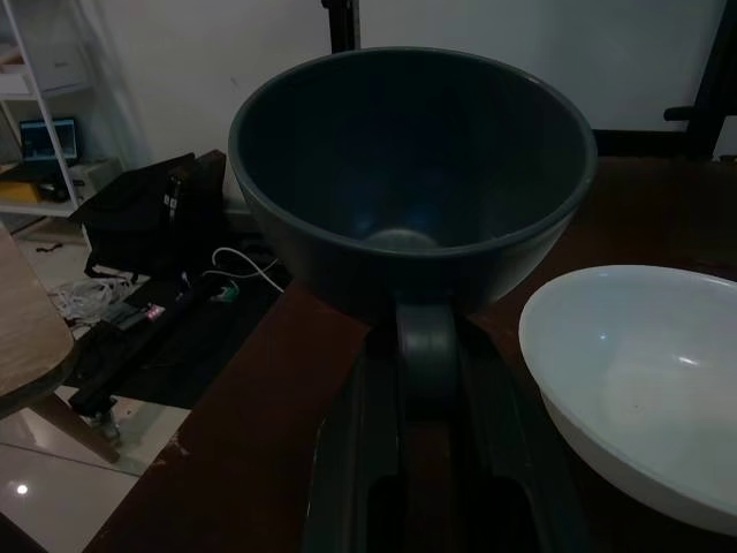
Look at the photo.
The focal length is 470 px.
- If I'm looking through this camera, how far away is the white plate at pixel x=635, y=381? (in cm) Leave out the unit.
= 23.9
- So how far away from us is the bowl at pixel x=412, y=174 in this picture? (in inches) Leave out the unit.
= 6.6
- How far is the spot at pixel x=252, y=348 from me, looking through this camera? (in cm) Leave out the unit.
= 29.1
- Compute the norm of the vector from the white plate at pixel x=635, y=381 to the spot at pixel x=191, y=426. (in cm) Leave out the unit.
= 22.8
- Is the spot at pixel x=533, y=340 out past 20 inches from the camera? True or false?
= False
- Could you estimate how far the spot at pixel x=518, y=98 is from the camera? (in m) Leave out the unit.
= 0.137
